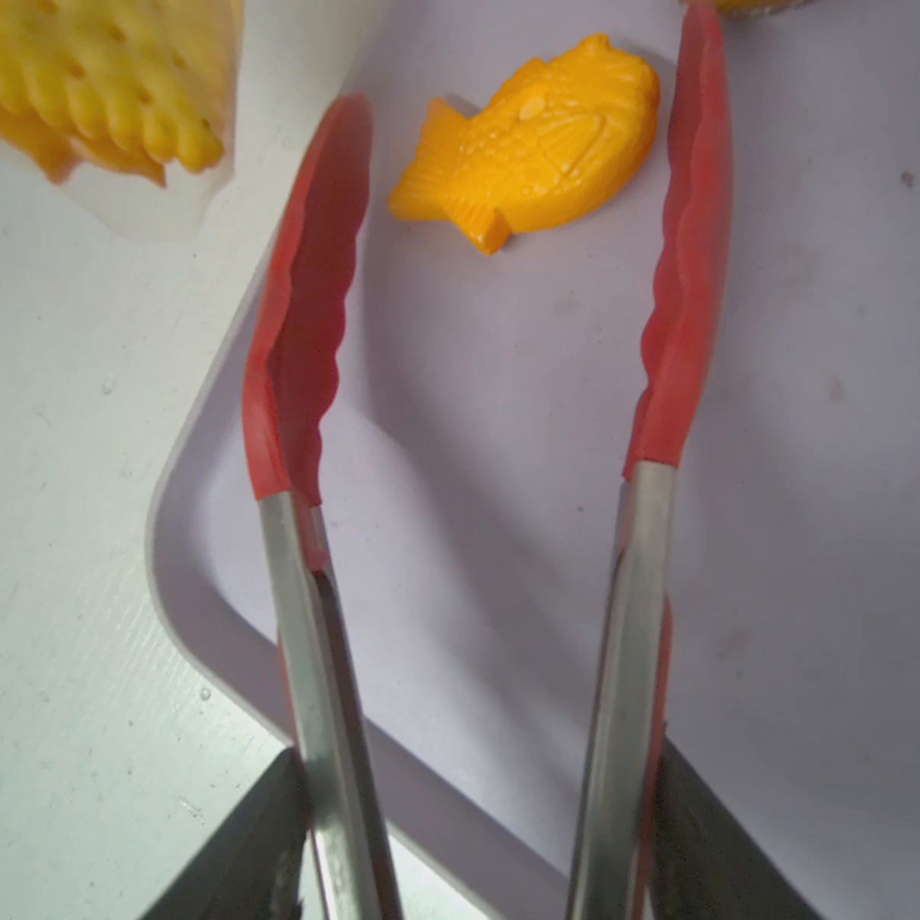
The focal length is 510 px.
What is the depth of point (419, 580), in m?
0.137
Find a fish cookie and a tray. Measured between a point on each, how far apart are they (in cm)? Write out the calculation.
Fish cookie: pixel (533, 152), depth ≈ 11.9 cm
Tray: pixel (861, 480), depth ≈ 11.4 cm
Difference across the image ≈ 10.1 cm
Depth difference = 11.9 - 11.4 = 0.5 cm
Total distance = √(difference across the image² + depth difference²) = √(10.1² + 0.5²) = 10.1 cm
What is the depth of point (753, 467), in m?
0.120
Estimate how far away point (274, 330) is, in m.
0.100
